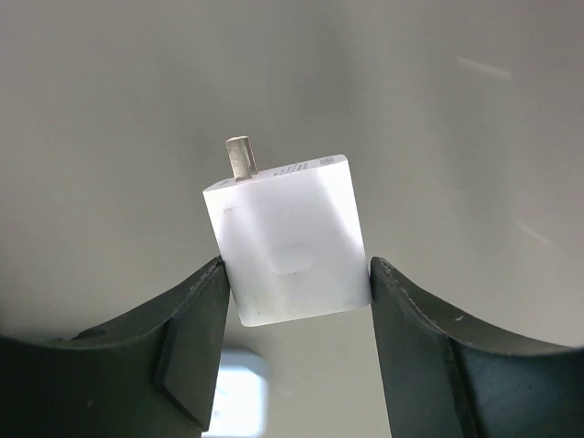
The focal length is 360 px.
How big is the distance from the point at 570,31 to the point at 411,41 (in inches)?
3.59

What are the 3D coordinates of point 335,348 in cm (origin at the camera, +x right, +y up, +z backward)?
(3.0, -8.9, -24.6)

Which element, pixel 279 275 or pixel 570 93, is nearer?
pixel 279 275

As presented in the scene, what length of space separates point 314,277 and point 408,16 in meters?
0.158

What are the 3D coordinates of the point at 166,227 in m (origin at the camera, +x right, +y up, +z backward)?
(-0.077, -0.005, -0.221)

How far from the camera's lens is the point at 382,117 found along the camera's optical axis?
8.22 inches

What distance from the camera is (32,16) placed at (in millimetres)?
191

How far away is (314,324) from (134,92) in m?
0.180

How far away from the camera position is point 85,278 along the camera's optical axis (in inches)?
8.97

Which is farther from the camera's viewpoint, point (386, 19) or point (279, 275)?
point (386, 19)

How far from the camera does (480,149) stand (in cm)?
21.5

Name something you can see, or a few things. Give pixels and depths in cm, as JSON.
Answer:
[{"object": "white adapter", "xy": [288, 239], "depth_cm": 12.8}]

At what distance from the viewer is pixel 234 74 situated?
201mm

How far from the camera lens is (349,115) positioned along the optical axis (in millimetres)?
208

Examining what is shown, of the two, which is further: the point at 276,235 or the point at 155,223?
the point at 155,223

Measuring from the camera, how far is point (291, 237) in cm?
12.8

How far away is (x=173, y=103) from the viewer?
0.669ft

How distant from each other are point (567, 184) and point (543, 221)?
0.088ft
